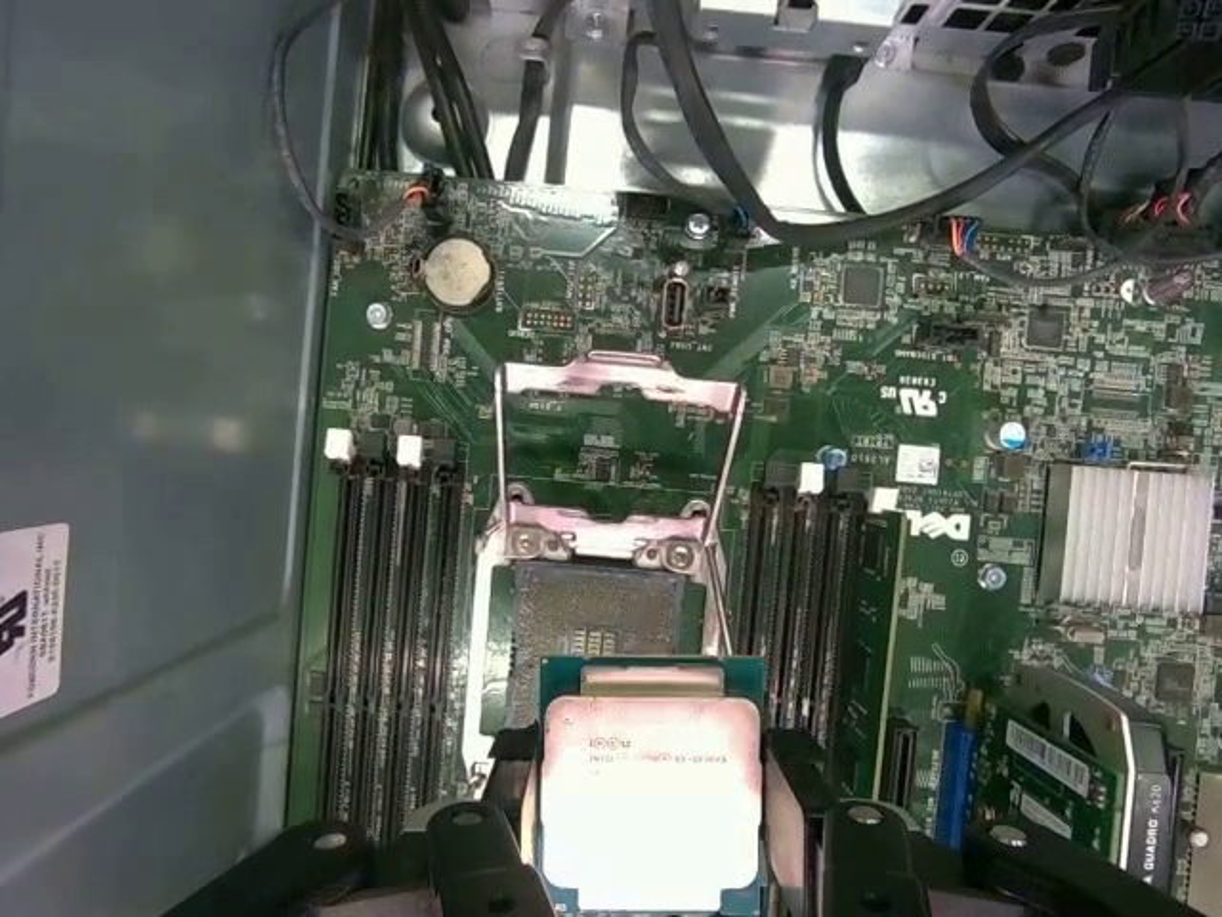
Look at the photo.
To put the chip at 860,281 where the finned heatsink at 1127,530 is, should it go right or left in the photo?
Right.
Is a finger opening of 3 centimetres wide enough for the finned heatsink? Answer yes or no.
No.
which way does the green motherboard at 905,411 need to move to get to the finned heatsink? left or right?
Right.
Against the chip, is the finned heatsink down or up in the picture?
Down.
